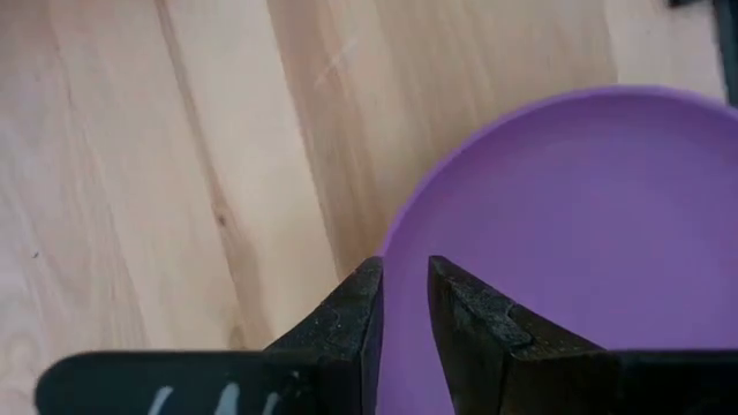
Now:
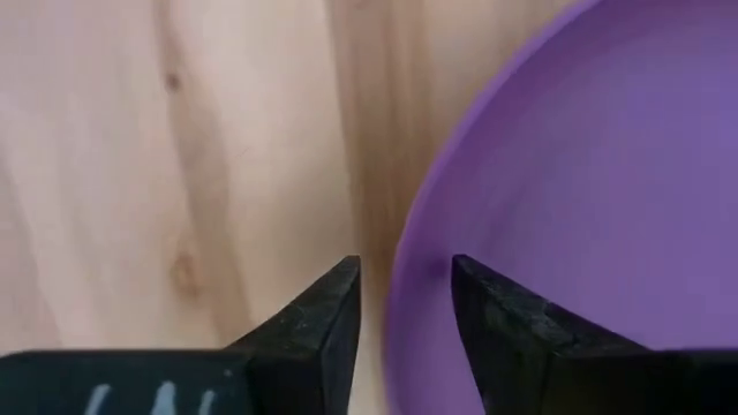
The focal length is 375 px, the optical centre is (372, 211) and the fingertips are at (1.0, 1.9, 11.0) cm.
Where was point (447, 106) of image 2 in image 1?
[390, 194]
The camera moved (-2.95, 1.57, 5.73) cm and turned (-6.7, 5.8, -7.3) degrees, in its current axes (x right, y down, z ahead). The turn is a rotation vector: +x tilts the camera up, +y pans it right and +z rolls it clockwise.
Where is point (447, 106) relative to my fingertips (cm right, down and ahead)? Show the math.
Match in image 1: (390, 194)
Lens distortion: small
Without the rotation = (390, 194) rotated by (6.7, -5.8, 7.3) degrees = (357, 150)
Parallax in x = 357 - 447 = -90 px
Pixels from centre = 357 - 372 = -15 px
Depth = (focal length * move right - pixels from centre * move ahead) / parallax = (375 * (-2.95) - (-15) * 5.73) / (-90) = (-1106.25 - (-85.95)) / (-90) = -1020.3 / (-90) = 11.3 cm
Right of the camera = (x - centre x) * depth / focal length = (447 - 372) * 11.3 / 375 = 2.3 cm
Down from the camera = (y - centre y) * depth / focal length = (106 - 211) * 11.3 / 375 = -3.2 cm
Offset = (right, down, depth) - fingertips = (2.3, -3.2, 11.3) - (1.0, 1.9, 11.0) = (1.3, -5.1, 0.3) cm
Between the fingers? no
